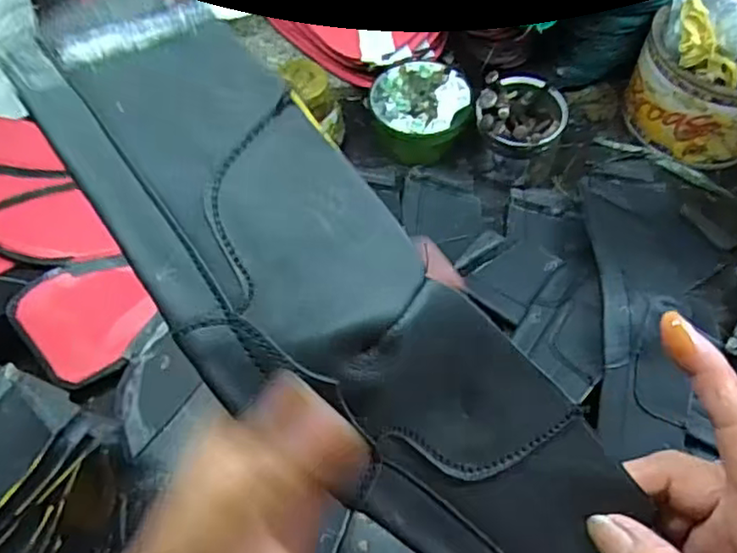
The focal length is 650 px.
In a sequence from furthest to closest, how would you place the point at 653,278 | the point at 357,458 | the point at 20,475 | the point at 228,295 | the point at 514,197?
the point at 514,197 > the point at 653,278 > the point at 20,475 > the point at 228,295 > the point at 357,458

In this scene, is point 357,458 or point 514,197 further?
point 514,197

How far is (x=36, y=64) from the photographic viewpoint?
249 mm

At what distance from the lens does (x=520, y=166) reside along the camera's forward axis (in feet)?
2.09

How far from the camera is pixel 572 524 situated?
255 mm

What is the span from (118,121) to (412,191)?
1.421 feet

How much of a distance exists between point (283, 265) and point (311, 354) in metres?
0.03

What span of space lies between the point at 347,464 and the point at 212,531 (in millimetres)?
48

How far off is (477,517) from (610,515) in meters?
0.05

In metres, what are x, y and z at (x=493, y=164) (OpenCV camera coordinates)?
(0.127, -0.114, 0.655)

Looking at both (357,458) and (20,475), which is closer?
(357,458)

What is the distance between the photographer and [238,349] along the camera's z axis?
0.22m

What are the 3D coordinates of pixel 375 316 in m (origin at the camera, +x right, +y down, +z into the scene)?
(0.002, 0.013, 0.211)

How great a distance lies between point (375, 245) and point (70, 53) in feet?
0.45

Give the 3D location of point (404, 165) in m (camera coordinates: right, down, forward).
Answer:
(0.038, -0.116, 0.679)

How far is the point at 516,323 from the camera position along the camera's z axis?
0.55 meters

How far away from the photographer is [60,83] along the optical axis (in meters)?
0.25

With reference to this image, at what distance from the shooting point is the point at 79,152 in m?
0.24

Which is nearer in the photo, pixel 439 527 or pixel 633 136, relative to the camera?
pixel 439 527

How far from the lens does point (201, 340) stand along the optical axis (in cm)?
22.0

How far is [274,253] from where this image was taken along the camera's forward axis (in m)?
0.23

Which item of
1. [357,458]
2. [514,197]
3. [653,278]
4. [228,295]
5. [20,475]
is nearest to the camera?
[357,458]

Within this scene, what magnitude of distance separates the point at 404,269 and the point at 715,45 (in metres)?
0.47
